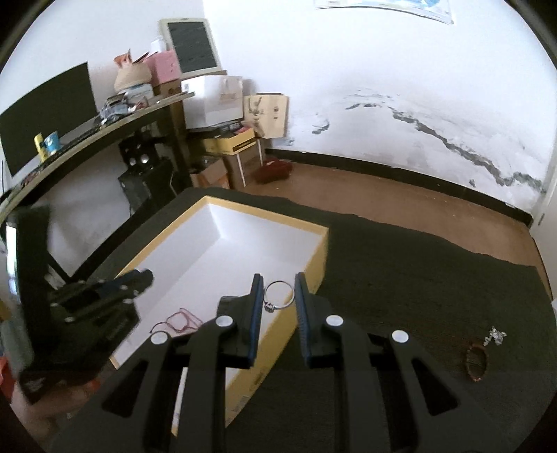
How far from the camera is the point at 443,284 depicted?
0.298 meters

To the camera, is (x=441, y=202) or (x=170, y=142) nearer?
(x=170, y=142)

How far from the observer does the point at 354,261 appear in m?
0.372

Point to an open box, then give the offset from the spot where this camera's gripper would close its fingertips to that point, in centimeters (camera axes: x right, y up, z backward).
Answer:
(315, 258), offset (4.3, 0.0, -13.0)

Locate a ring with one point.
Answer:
(278, 296)

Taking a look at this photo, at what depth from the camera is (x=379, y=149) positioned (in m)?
1.315

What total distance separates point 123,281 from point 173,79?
4.699ft

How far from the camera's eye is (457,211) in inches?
42.40

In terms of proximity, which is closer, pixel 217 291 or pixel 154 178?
pixel 217 291

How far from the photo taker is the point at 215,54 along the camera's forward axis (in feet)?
4.175

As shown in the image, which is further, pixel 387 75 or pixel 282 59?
pixel 282 59

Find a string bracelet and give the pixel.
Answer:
(179, 322)

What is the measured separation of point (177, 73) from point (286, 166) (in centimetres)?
104.8

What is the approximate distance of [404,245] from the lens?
1.249ft

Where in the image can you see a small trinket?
(496, 336)

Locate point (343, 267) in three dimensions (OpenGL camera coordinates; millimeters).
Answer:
(113, -69, -364)

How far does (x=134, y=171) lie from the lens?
94.6cm

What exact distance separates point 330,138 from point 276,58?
2.445 ft

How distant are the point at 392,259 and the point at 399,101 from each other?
123.5 cm

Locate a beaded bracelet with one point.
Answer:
(476,362)

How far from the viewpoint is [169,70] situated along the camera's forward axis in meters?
0.945

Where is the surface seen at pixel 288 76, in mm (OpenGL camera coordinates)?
(59, 1091, -1255)
